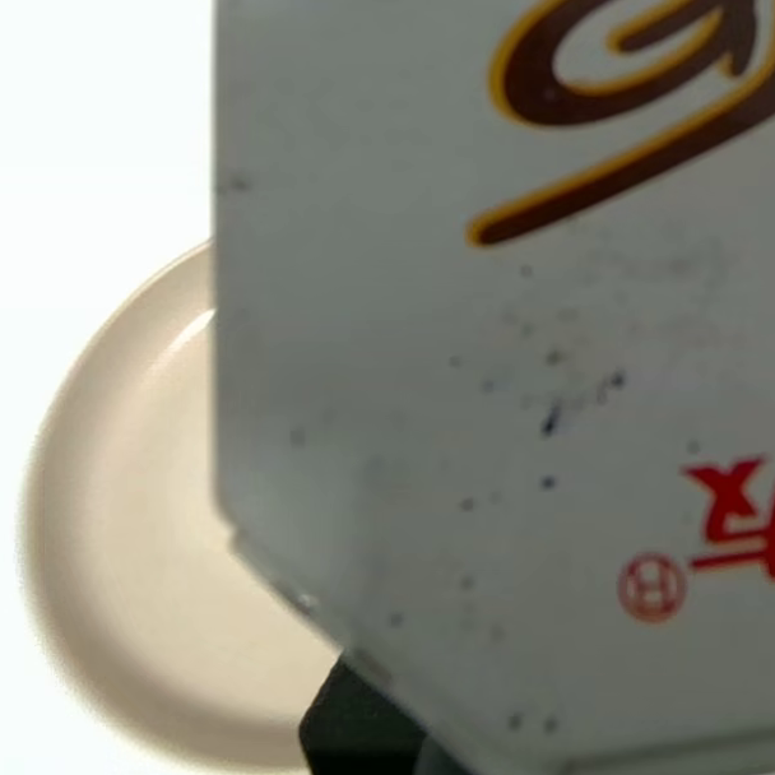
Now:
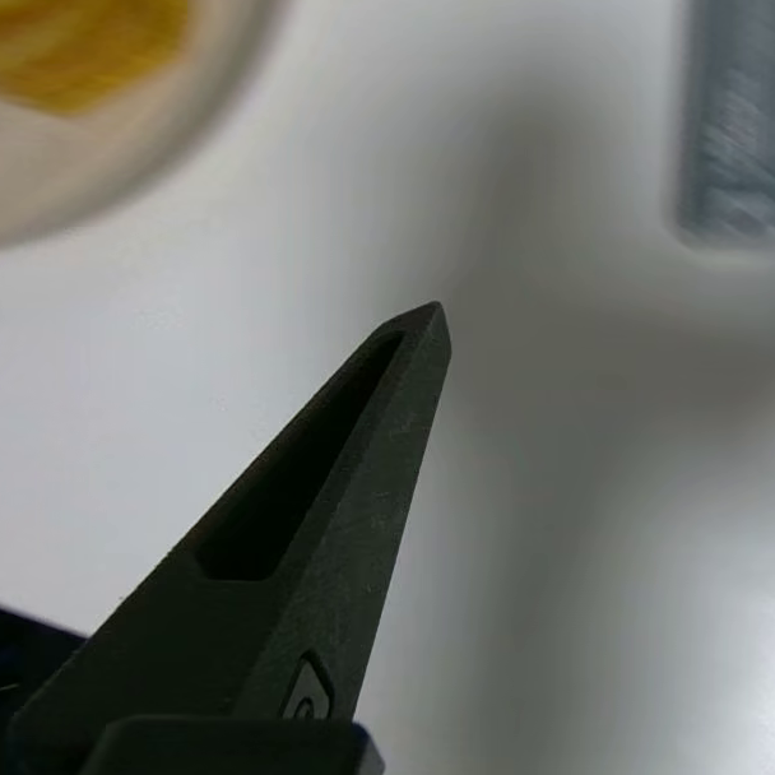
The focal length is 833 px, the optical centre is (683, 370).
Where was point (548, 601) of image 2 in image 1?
out of view
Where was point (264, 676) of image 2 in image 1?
on the gripper
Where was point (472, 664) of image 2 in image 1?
out of view
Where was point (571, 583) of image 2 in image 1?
out of view
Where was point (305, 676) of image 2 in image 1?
on the gripper
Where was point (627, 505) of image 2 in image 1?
out of view
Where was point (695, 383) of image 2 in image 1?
out of view
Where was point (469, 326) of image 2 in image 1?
out of view
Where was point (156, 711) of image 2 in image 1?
on the gripper
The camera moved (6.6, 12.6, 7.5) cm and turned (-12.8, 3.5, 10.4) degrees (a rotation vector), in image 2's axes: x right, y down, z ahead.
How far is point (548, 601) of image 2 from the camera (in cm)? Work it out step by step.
Match in image 1: out of view, so can't triangulate
Estimated depth ~ 23.7 cm
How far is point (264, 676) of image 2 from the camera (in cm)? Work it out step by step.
Match in image 1: it moves with the camera, so can't triangulate
Estimated depth ~ 7.1 cm
